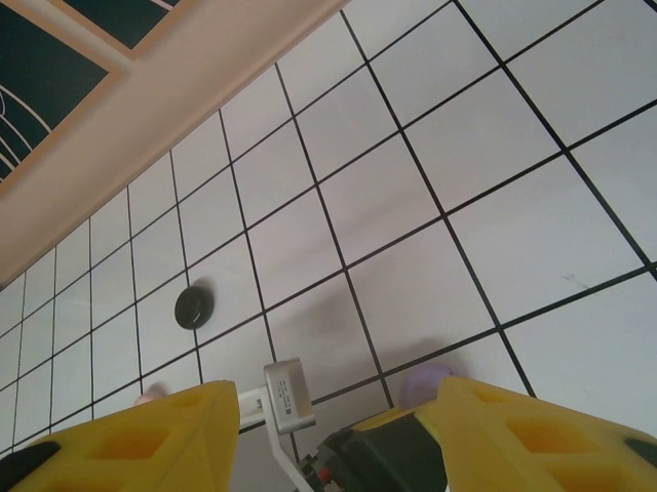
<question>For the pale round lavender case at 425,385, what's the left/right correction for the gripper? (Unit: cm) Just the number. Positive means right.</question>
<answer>+6.7</answer>
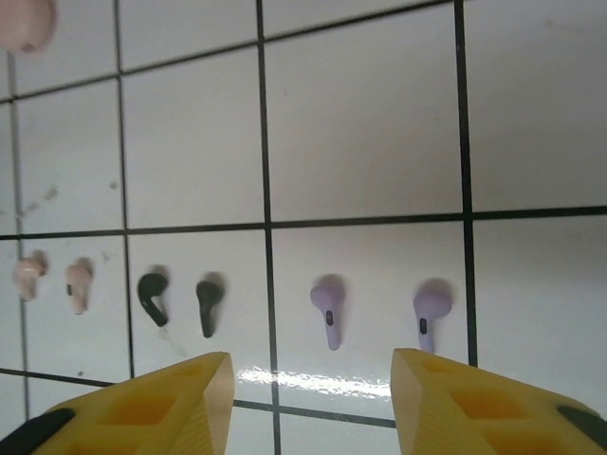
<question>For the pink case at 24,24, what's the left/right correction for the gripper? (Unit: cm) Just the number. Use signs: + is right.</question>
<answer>-18.6</answer>
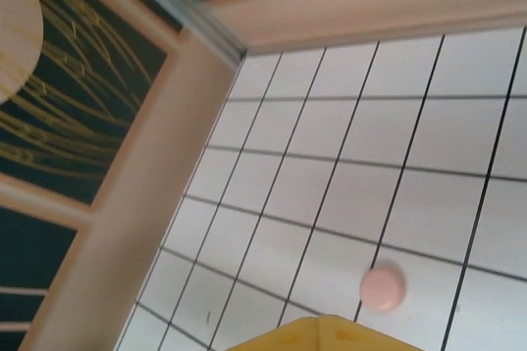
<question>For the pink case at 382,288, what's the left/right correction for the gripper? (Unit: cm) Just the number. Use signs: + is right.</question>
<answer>+7.4</answer>
